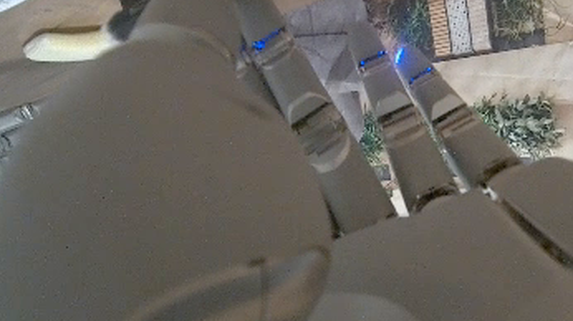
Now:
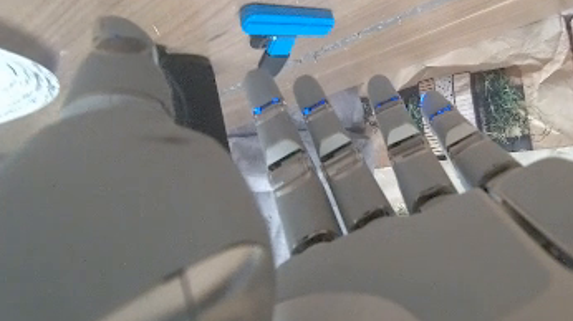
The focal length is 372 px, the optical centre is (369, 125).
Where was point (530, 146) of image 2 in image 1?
[543, 41]
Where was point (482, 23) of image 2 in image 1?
out of view
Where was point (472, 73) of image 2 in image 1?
out of view
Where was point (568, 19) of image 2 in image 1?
out of view
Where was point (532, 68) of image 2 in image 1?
out of view
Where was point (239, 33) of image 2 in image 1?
out of view
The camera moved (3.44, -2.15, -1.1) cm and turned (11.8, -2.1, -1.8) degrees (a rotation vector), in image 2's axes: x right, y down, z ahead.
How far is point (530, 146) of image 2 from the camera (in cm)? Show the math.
Match in image 1: (543, 41)
Lens distortion: small, but non-square pixels can throw off triangulation
Depth ~ 54.6 cm
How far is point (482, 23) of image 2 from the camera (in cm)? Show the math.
Match in image 1: out of view, so can't triangulate
Depth ~ 47.1 cm
